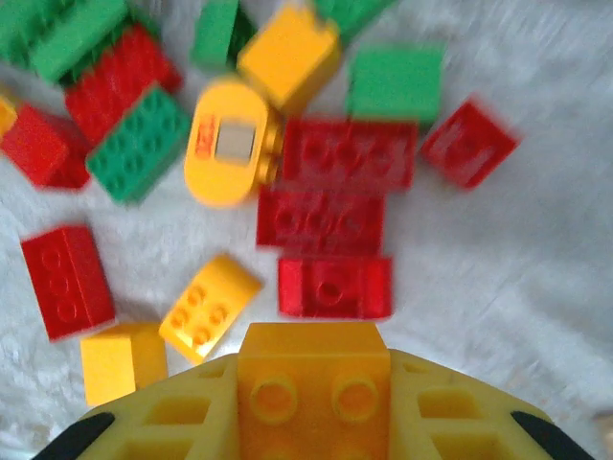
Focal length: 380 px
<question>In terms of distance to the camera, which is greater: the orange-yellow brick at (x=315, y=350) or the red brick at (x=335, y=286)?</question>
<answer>red brick</answer>
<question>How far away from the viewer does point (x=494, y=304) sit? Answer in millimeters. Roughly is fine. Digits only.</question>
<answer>194</answer>
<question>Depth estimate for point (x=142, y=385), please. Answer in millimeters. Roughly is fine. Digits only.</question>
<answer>206</answer>
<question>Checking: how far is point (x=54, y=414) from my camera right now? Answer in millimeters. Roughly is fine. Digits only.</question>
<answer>247</answer>
